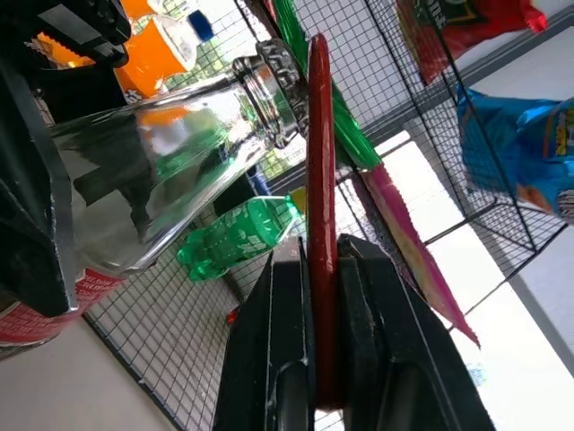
the point at column 129, row 392 farther than the metal cap @ column 277, row 76 by ... 9.5 cm.
the point at column 235, row 215 distance from the metal cap @ column 277, row 76 ... 27.8 cm.
real distance the point at column 129, row 392 to the point at column 43, row 338 ... 12.9 cm.
distance camera to the point at column 238, row 222 ... 38.8 cm.
the point at column 66, row 271 camera distance ... 7.8 cm.
camera-nearest of the point at column 313, row 290 and the point at column 235, row 215 ... The point at column 313, row 290.
